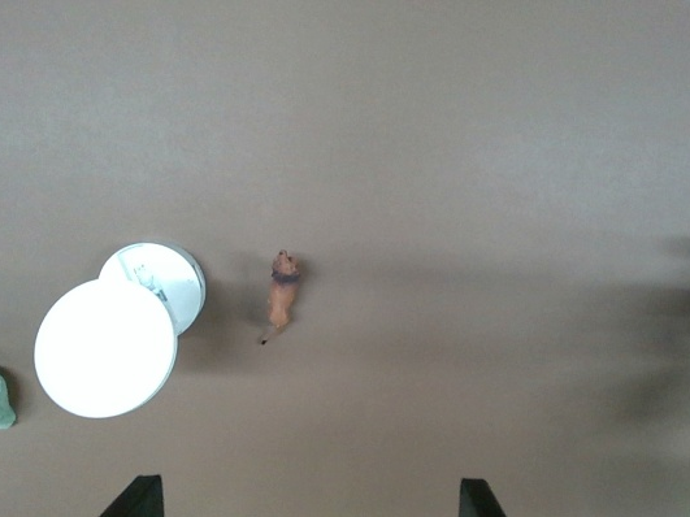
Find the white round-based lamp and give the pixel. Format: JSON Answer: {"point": [104, 348]}
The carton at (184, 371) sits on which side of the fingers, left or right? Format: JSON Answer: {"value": null}
